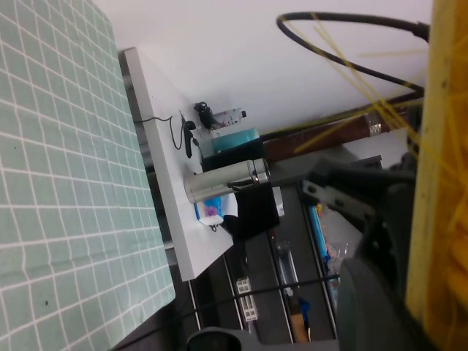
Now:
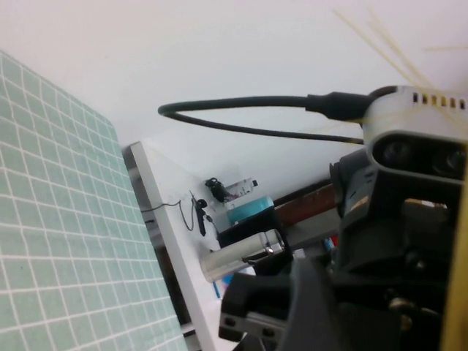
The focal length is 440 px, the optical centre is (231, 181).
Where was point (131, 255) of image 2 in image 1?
[121, 160]
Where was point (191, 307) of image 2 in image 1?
[172, 223]
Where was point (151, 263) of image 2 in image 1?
[139, 172]
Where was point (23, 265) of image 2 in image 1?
[17, 145]
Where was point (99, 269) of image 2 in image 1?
[91, 167]
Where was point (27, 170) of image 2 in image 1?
[23, 48]
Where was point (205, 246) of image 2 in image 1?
[190, 168]
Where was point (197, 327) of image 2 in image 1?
[175, 242]
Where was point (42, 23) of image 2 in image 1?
out of view
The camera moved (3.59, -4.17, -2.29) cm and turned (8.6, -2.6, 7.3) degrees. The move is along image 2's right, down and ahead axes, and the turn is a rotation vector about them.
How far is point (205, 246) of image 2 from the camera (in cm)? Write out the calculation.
In image 1: (190, 168)
Lens distortion: small
With the camera's turn undone = (190, 168) rotated by (-8.6, 2.6, -7.3) degrees = (213, 238)
Parallax in x = 213 - 205 = 8 px, too small to triangulate
Depth by eye ≈ 215.9 cm
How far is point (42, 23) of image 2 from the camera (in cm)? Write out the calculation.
In image 1: out of view, so can't triangulate
Depth by eye ≈ 80.6 cm
